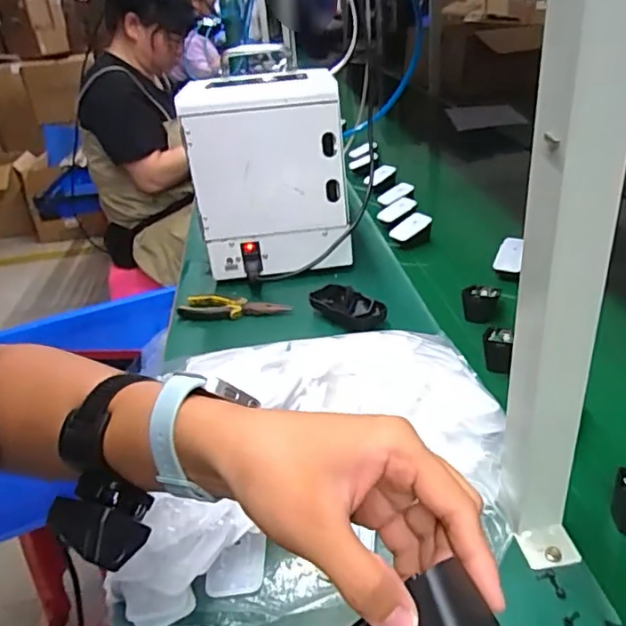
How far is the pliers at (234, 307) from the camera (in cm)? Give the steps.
Opposite edges: (177, 307), (290, 307)
Actual span across the view ≈ 15.7 cm
Span in pixels = 290 - 177 = 113 px
Focal length ≈ 570 px
Depth = focal length * actual span / span in pixels = 570 * 15.7 / 113 = 79.2 cm
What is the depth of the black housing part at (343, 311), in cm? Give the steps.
Opposite edges: (312, 291), (382, 327)
Actual span across the view ≈ 10.4 cm
Span in pixels = sqrt((382 - 312)^2 + (327 - 291)^2) = 79 px
Depth = focal length * actual span / span in pixels = 570 * 10.4 / 79 = 75.0 cm
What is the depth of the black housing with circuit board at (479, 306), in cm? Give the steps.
Opposite edges: (461, 295), (501, 295)
Actual span across the view ≈ 5.2 cm
Span in pixels = 501 - 461 = 40 px
Depth = focal length * actual span / span in pixels = 570 * 5.2 / 40 = 74.1 cm
